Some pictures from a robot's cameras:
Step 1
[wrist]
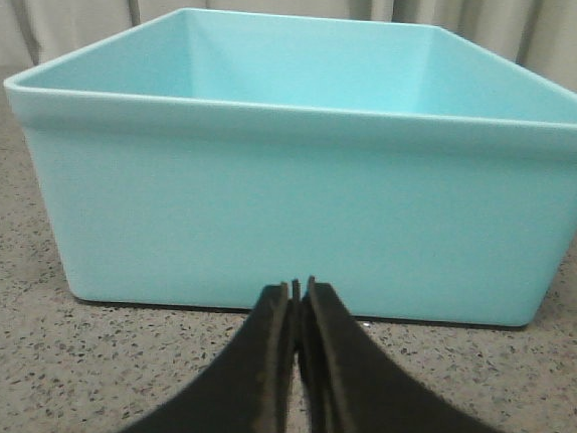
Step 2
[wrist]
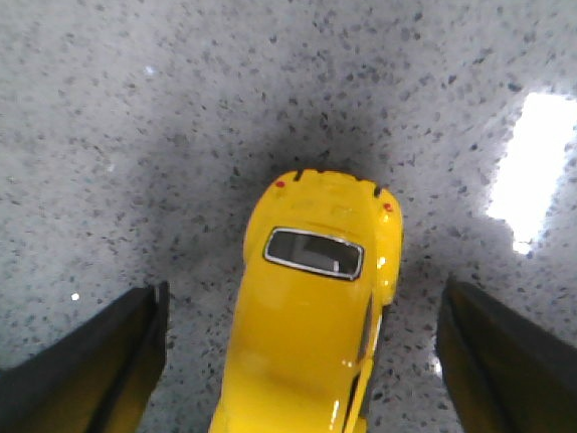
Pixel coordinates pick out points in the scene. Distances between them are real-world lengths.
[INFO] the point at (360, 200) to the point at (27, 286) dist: 13.6 cm
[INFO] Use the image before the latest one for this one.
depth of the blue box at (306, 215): 20.2 cm
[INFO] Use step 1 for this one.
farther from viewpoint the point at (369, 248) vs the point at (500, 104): the point at (500, 104)
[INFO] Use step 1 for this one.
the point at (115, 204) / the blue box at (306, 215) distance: 7.8 cm
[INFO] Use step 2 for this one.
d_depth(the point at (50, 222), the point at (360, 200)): 5.5 cm
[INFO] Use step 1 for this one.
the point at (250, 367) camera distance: 8.1 cm
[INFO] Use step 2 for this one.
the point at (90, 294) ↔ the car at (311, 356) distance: 10.3 cm
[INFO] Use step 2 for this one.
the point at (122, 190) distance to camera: 17.6 cm
